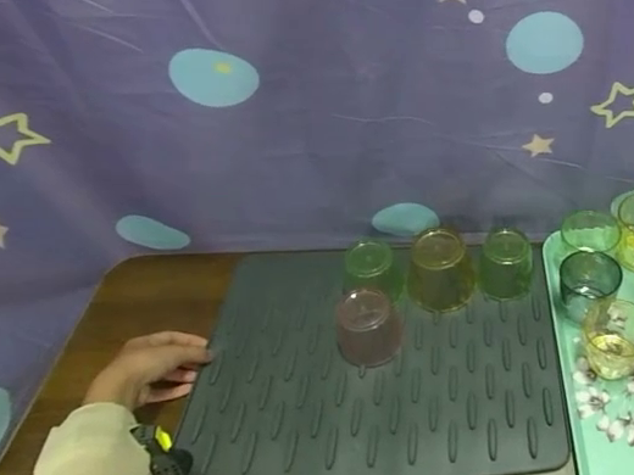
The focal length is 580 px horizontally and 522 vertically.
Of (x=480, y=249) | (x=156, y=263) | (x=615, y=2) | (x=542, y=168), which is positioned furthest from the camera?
(x=156, y=263)

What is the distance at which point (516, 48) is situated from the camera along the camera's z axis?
497 millimetres

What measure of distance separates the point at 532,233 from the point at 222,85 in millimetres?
434

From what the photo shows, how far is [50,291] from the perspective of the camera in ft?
2.520

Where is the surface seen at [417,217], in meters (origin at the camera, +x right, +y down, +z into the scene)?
(0.122, -0.026, 0.734)

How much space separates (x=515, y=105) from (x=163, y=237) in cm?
49.2

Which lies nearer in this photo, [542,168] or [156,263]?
[542,168]

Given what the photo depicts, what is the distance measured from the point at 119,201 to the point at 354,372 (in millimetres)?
356

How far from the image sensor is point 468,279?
711mm

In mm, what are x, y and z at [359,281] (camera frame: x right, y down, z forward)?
(49, 57, 703)

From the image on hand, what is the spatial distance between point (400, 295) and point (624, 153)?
1.081ft

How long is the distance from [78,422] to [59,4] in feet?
1.197

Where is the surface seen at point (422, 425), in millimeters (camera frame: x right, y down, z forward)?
(109, 216, 631)

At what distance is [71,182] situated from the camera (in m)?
0.738

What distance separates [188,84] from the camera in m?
0.561

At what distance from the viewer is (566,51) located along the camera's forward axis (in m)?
0.482

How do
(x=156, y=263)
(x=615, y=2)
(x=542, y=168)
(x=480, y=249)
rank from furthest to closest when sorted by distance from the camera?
(x=156, y=263)
(x=480, y=249)
(x=542, y=168)
(x=615, y=2)

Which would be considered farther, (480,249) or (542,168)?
(480,249)

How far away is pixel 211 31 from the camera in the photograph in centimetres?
50.9

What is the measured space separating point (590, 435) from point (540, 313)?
0.159m

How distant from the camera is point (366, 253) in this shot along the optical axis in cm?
69.8

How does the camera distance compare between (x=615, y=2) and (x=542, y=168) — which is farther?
(x=542, y=168)

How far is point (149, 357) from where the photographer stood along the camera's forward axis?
2.211 feet
